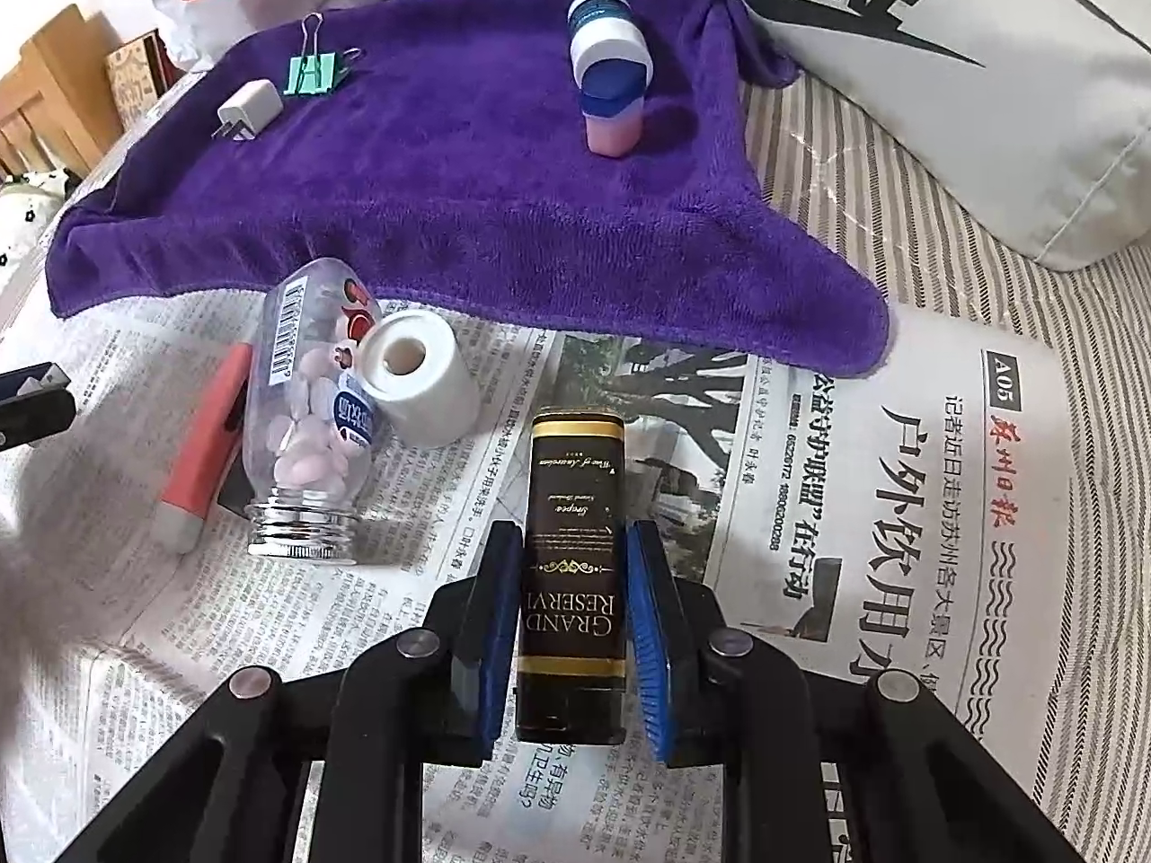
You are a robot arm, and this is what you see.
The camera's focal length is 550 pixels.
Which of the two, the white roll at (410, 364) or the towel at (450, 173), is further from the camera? The towel
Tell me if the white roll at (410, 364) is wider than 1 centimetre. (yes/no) Yes
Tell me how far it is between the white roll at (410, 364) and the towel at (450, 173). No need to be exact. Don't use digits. Eleven centimetres
